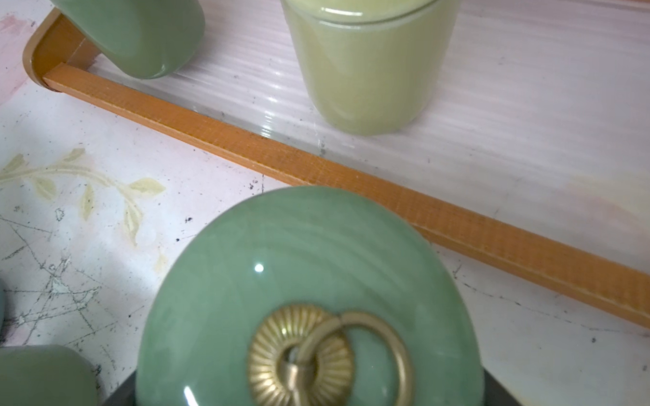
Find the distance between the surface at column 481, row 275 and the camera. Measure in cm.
17.8 cm
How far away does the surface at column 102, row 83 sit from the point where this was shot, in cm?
22.4 cm
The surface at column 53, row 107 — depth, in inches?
10.0 in
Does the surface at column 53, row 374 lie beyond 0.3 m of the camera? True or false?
false
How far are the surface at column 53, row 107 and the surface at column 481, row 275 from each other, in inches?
13.3 in
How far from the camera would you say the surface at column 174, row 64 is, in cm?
21.3 cm
